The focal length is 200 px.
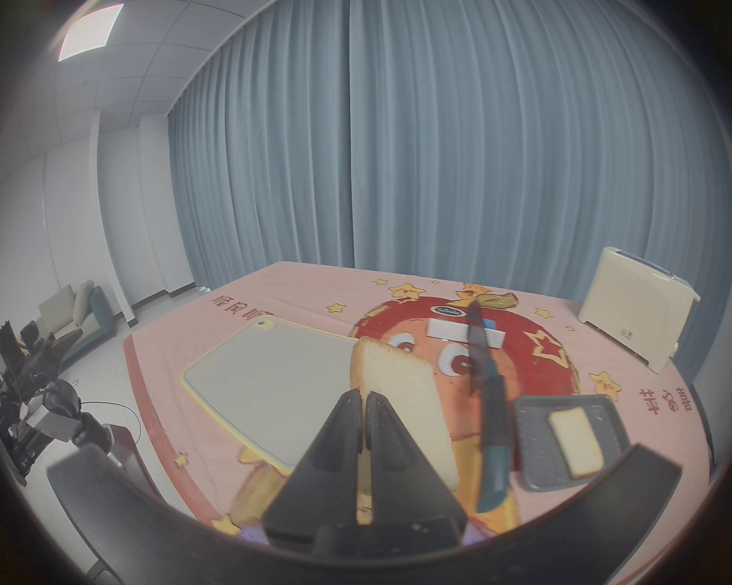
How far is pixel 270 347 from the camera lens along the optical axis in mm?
281

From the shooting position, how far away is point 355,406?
0.244ft

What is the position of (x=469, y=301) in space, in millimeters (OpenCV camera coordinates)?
(218, 16, 389)

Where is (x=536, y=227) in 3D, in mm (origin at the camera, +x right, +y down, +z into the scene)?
(741, -289, 675)

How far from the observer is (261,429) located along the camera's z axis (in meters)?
0.164

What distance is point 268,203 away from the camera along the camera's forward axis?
50.84 inches

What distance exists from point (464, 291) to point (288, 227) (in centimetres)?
126.7

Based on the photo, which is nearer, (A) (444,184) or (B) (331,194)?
(A) (444,184)

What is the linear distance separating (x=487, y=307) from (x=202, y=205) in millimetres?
2618

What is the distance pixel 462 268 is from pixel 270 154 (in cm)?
137.8

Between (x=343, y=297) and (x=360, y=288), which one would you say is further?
(x=360, y=288)

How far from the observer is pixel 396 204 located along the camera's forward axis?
2.979 ft

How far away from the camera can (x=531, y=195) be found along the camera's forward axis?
0.627 metres

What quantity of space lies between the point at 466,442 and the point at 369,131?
1.147 meters

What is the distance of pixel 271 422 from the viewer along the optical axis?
0.566ft

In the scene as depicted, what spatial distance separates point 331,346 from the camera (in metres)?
0.283

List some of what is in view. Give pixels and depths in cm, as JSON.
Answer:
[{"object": "white rectangle", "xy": [450, 332], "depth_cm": 28.1}]

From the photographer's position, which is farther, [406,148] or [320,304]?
[406,148]
